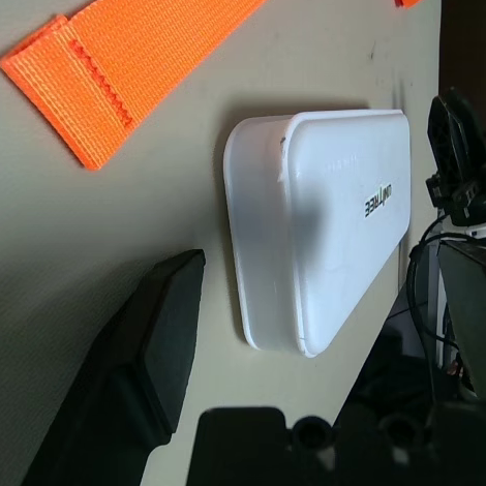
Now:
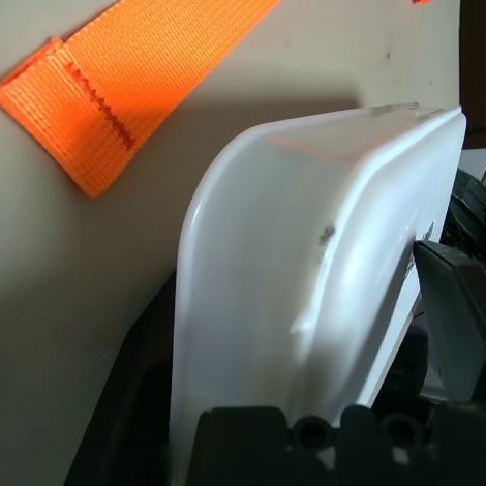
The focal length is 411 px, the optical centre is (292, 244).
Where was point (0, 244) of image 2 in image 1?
[4, 209]
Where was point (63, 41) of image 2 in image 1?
[68, 19]
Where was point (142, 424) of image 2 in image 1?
on the gripper
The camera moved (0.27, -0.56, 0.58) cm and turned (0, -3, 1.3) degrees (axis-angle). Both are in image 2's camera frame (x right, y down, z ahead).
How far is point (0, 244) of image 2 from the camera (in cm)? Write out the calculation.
Same point in image 1: (4, 209)
Lens distortion: small
Without the rotation = (4, 209) rotated by (0, 3, -1.3) degrees = (34, 216)
Shift in x = 34 − 0 = 34 px
Pixels from centre = 34 − 292 = -258 px
Depth = (focal length × move right − pixels from centre × move ahead) / shift = (411 × 0.27 − (-258) × 0.58) / 34 = (110.97 − (-149.64)) / 34 = 260.61 / 34 = 7.7 cm
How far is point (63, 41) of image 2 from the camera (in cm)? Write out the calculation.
Same point in image 1: (68, 19)
Lens distortion: small
Without the rotation = (68, 19) rotated by (0, 3, -1.3) degrees = (90, 30)
Shift in x = 90 − 63 = 27 px
Pixels from centre = 90 − 292 = -202 px
Depth = (focal length × move right − pixels from centre × move ahead) / shift = (411 × 0.27 − (-202) × 0.58) / 27 = (110.97 − (-117.16)) / 27 = 228.13 / 27 = 8.4 cm
